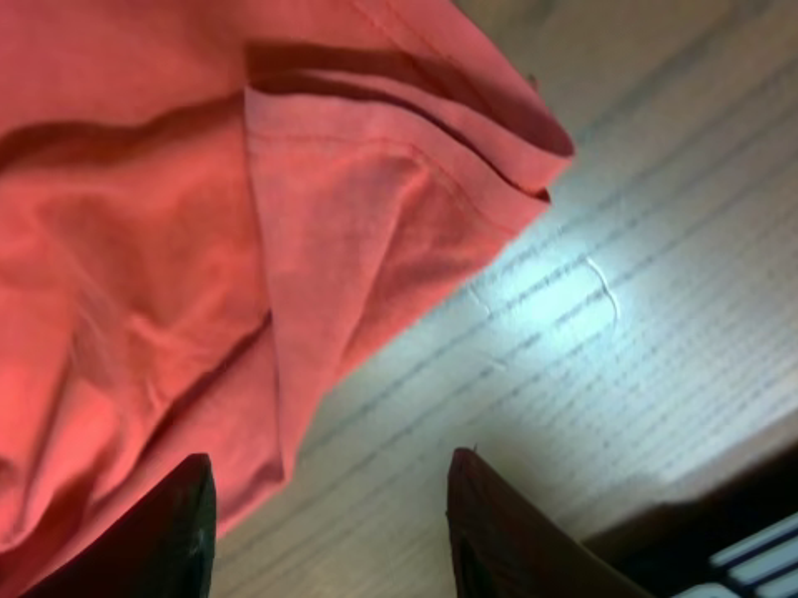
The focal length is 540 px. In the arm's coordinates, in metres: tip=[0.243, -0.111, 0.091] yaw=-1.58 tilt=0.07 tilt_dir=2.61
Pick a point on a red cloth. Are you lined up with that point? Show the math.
Red cloth: pixel (150, 196)
Going straight down, the gripper lands at: (339, 259)
Offset right in the picture ≈ -0.063 m
Offset up in the picture ≈ 0.020 m
Picture right, in the arm's axes = (cos(yaw), sin(yaw)) = (cos(-1.58), sin(-1.58)) = (-0.009, -1.000)
Picture up, in the arm's axes = (-sin(yaw), cos(yaw)) = (1.000, -0.009)
Move = offset right * picture right + offset up * picture up = -0.063 * (-0.009, -1.000) + 0.020 * (1.000, -0.009) = (0.021, 0.063) m
Goal = tip + move = (0.243, -0.111) + (0.021, 0.063) = (0.264, -0.048) m
Distance to move = sqrt(0.021^2 + 0.063^2) = 0.066 m
Lined up (within 0.02 m)? 0.066 >= 0.02, so no
